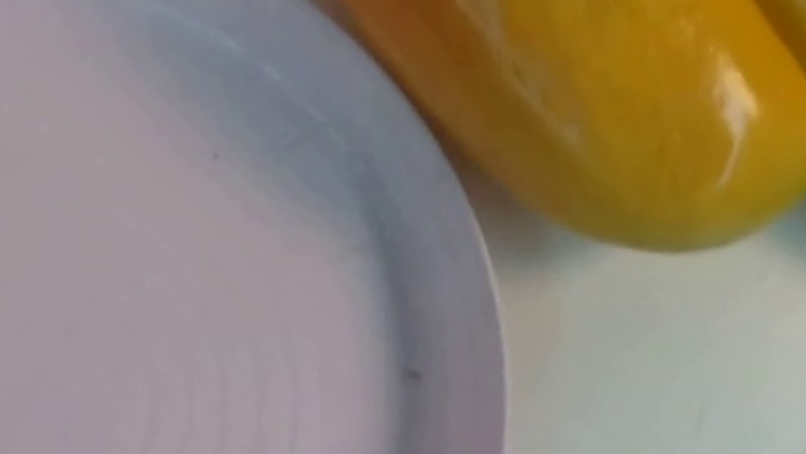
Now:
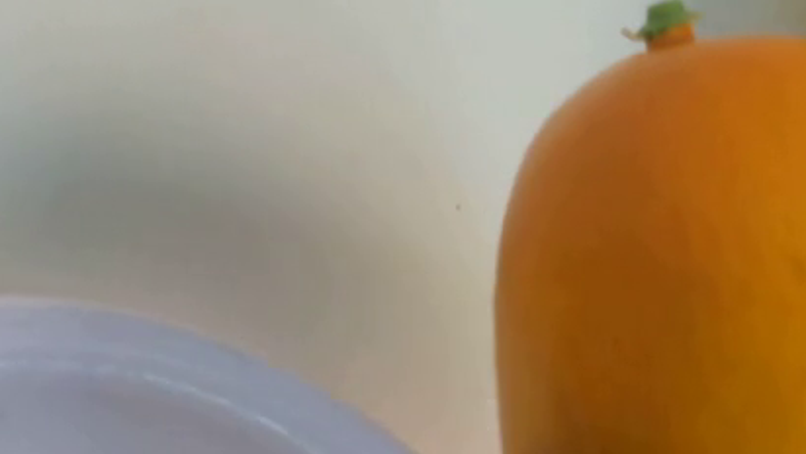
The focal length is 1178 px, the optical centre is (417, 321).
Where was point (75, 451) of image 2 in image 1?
[47, 75]
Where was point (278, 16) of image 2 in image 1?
out of view
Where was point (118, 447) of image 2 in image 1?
[85, 73]
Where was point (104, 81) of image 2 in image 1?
out of view
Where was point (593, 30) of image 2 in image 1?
out of view
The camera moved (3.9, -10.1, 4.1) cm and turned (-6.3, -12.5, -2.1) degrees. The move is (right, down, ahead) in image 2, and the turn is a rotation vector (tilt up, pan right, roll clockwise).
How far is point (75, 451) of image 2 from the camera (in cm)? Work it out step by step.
Match in image 1: (47, 75)
Lens distortion: small
Without the rotation = (47, 75) rotated by (6.3, 12.5, 2.1) degrees = (320, -59)
Disparity in y = -59 − 451 = -510 px
Pixels from centre = -59 − 321 = -380 px
Depth = (focal length × move down − pixels from centre × move ahead) / disparity = (1178 × (-10.1) − (-380) × 4.1) / (-510) = (-11897.8 − (-1558)) / (-510) = -10339.8 / (-510) = 20.3 cm
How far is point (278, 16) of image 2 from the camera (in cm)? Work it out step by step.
Match in image 1: out of view, so can't triangulate
Depth ≈ 20.3 cm
